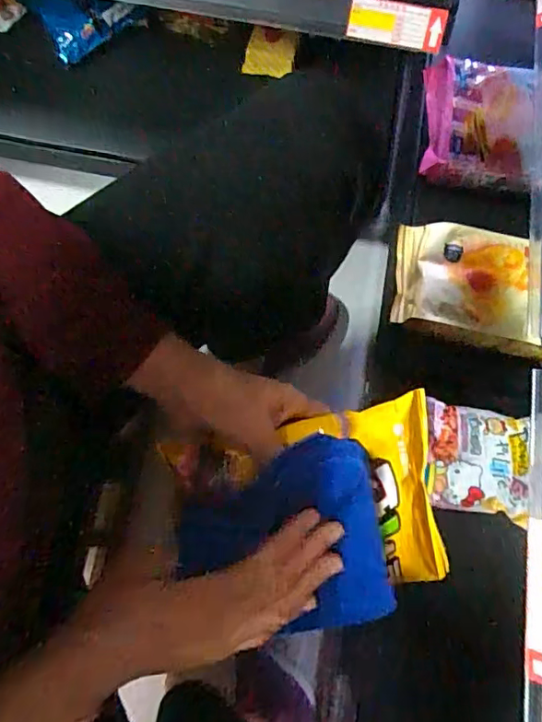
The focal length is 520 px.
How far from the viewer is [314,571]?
0.405 m

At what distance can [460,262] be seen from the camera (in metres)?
0.662

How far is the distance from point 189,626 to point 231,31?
0.747m

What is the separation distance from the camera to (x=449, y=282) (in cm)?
65.8

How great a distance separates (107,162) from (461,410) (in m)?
0.604

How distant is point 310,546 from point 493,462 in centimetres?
33.6

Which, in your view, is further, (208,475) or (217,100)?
(217,100)

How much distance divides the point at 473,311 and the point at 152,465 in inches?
17.15

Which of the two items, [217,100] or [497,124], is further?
[217,100]

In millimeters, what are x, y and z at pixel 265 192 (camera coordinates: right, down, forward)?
(-8, -281, 823)

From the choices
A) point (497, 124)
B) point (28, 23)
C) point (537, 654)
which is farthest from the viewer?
point (28, 23)

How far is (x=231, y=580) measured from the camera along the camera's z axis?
0.381 meters

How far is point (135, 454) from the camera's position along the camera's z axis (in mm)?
415

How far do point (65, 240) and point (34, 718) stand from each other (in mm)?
299

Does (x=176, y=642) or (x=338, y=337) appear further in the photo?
(x=338, y=337)

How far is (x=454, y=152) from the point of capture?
2.186 ft

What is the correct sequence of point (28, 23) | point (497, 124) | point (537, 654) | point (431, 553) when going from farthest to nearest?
point (28, 23)
point (497, 124)
point (431, 553)
point (537, 654)

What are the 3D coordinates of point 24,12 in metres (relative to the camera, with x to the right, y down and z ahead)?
(-0.387, -0.544, 0.733)

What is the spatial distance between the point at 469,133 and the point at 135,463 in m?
0.600

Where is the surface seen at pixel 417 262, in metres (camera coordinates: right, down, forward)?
(0.193, -0.133, 0.668)

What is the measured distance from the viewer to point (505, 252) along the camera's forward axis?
0.655 meters

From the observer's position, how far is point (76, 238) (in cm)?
40.2

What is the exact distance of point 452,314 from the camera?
25.56 inches
